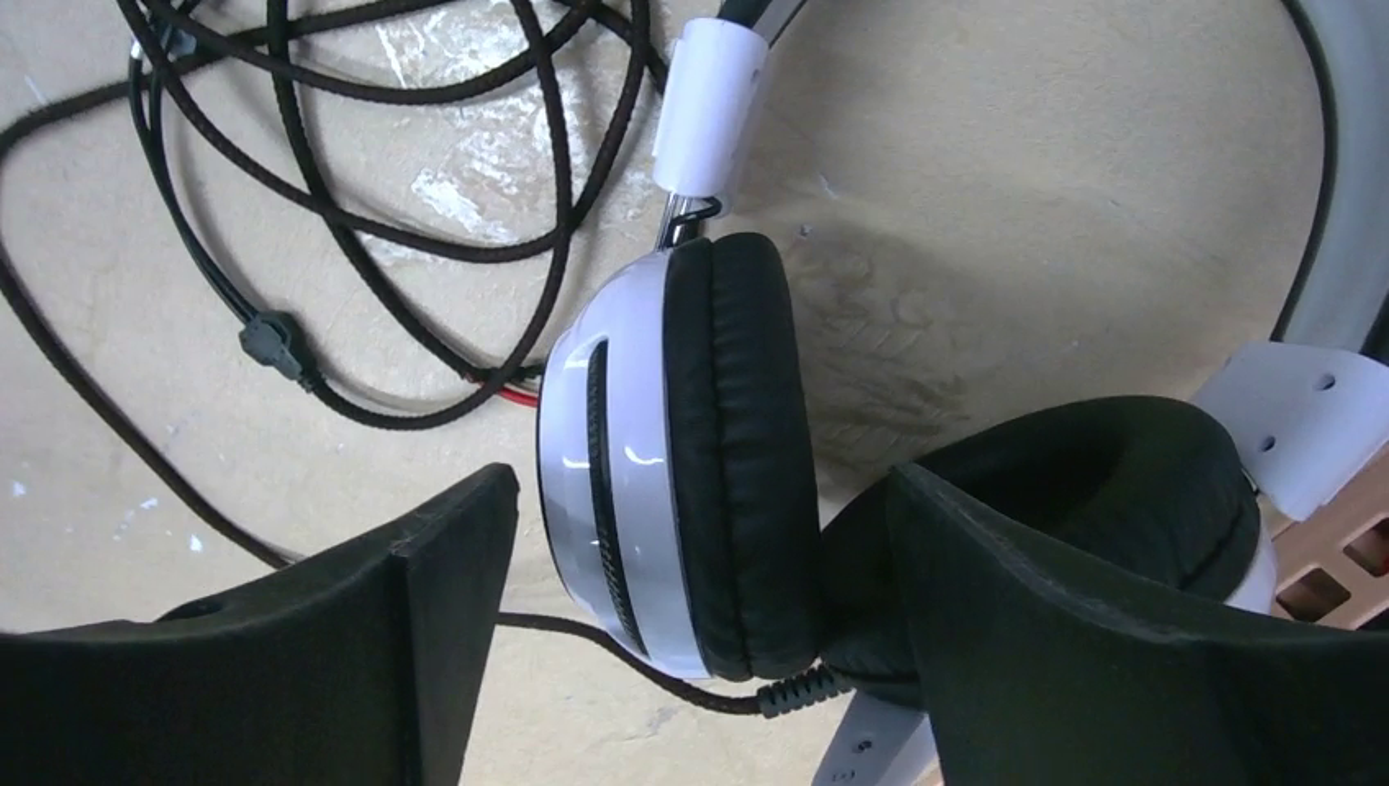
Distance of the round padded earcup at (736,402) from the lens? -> 4.8 inches
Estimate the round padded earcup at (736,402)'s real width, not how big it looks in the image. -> 1.0 inches
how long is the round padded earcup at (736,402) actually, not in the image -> 3.4 inches
